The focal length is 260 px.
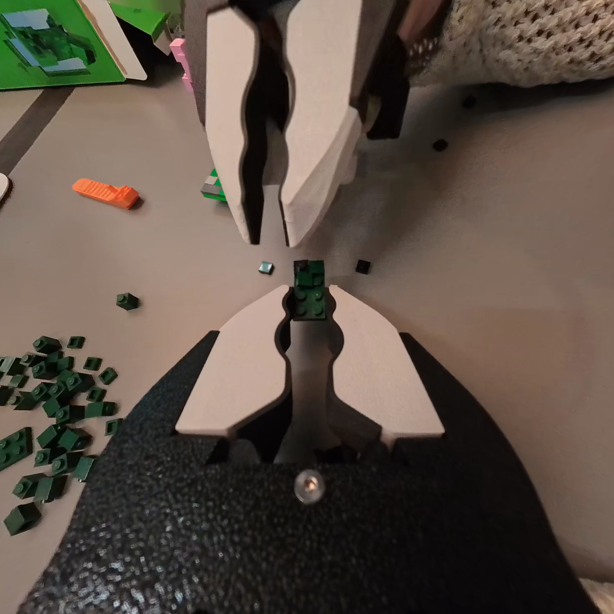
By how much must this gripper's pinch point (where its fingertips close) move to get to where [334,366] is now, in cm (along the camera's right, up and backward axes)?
(0.9, -2.8, 6.3)

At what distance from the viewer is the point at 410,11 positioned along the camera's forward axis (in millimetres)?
114

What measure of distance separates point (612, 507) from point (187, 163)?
13.66 inches

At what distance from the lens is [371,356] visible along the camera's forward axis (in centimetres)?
8.4

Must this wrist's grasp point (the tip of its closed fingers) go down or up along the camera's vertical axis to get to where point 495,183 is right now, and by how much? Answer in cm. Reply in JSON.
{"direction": "up", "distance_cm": 8.0}

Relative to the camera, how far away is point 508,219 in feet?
0.564

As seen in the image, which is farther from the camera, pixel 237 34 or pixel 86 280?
pixel 86 280

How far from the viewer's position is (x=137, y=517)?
45 millimetres

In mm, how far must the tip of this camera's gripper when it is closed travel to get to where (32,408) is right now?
185

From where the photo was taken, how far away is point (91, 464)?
0.135 meters

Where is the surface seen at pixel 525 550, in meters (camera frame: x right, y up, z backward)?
(0.038, -0.042, -0.045)

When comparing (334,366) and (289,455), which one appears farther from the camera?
(289,455)

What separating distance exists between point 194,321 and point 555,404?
206 millimetres

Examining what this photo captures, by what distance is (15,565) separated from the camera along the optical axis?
0.128 meters

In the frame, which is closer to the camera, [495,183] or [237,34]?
[237,34]

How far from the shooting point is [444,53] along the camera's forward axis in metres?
0.163

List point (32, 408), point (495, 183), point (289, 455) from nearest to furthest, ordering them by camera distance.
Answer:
point (289, 455)
point (32, 408)
point (495, 183)

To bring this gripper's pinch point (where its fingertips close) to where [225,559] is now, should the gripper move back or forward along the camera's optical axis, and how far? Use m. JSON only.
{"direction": "back", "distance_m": 0.103}

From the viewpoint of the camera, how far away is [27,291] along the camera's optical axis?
198 mm

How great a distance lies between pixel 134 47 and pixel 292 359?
37.3 cm

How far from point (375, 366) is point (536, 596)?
0.051 m

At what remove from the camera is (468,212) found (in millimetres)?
178

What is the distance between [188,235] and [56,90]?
0.331m

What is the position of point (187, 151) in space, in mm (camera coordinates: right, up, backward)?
(-113, 147, -243)

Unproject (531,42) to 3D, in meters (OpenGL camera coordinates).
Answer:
(0.147, 0.173, -0.168)

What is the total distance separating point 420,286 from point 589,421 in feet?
0.329

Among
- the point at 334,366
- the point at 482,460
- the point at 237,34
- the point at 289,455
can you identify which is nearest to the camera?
the point at 482,460
